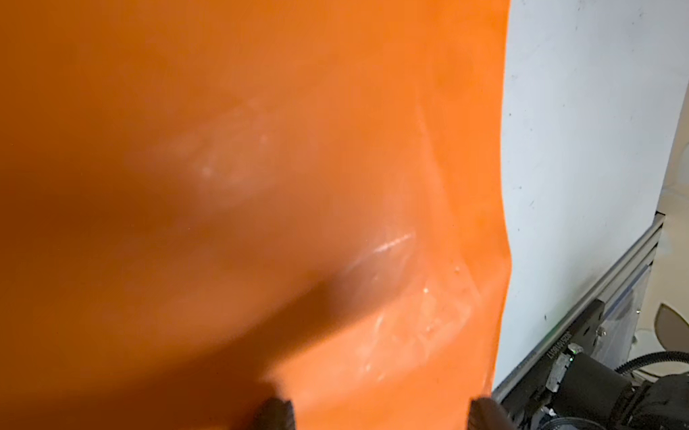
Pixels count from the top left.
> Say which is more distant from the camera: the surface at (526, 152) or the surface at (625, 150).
The surface at (625, 150)
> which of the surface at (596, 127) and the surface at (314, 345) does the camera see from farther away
The surface at (596, 127)
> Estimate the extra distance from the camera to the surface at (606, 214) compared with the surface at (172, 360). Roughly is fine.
13 in
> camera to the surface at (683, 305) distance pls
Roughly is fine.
25 in
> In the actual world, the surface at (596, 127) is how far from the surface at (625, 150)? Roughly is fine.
4 in
